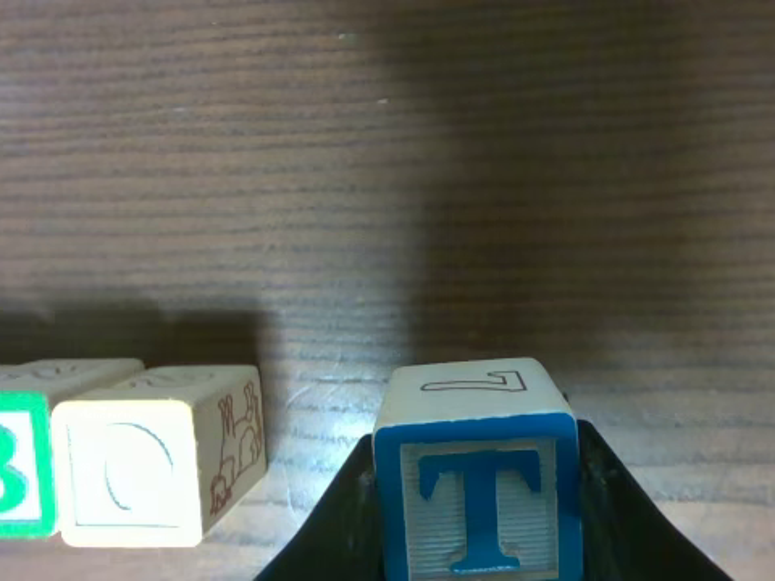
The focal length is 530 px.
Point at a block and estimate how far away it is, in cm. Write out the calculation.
Pixel: (477, 441)
Edge pixels: (376, 475), (578, 468)
Span in the image = sqrt((578 - 376)**2 + (475 - 468)**2) = 202 px
True span ~ 3.1 cm
Distance from the camera = focal length * true span / span in the image = 530 * 3.1 / 202 = 8.1 cm
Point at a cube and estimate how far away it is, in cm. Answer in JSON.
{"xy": [4, 401], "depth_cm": 10.4}
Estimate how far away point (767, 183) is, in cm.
12.1
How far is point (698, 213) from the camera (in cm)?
12.2
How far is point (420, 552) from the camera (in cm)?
7.7
